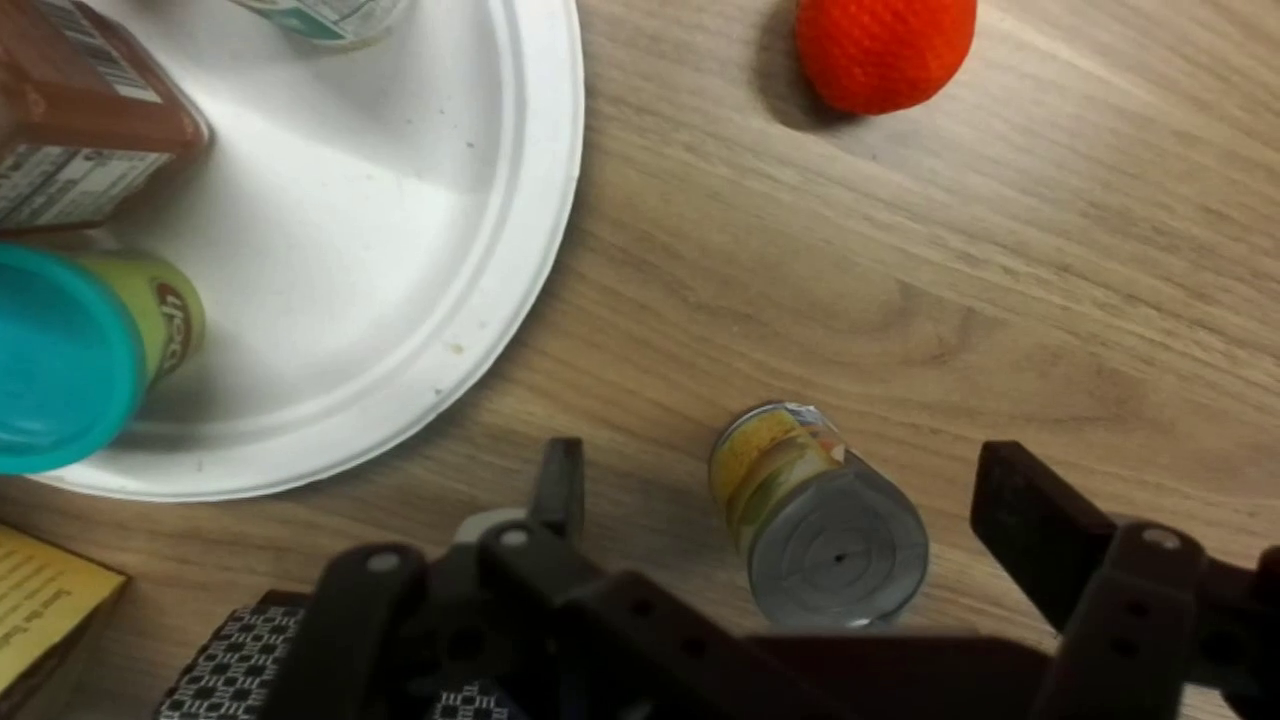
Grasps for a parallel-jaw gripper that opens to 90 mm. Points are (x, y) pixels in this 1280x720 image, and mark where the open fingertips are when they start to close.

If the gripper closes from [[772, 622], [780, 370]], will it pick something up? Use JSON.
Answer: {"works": true}

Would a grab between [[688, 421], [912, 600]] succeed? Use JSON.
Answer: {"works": true}

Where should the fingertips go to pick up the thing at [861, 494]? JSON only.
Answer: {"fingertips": [[699, 572], [899, 435]]}

